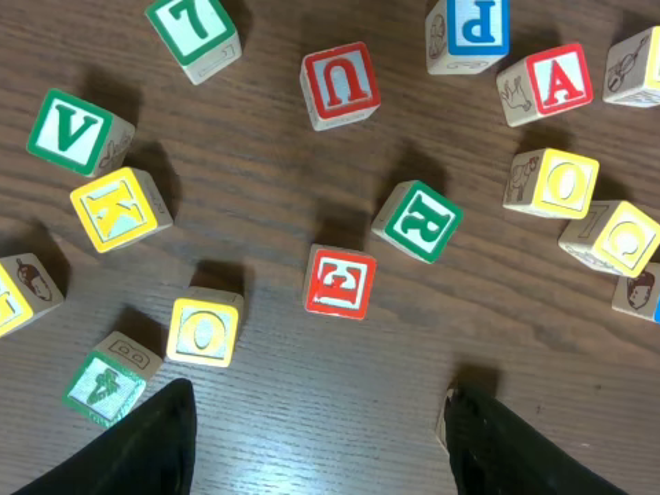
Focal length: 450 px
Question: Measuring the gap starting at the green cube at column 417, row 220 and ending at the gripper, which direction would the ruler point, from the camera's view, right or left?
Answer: Left

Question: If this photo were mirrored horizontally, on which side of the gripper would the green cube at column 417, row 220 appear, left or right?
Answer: Left

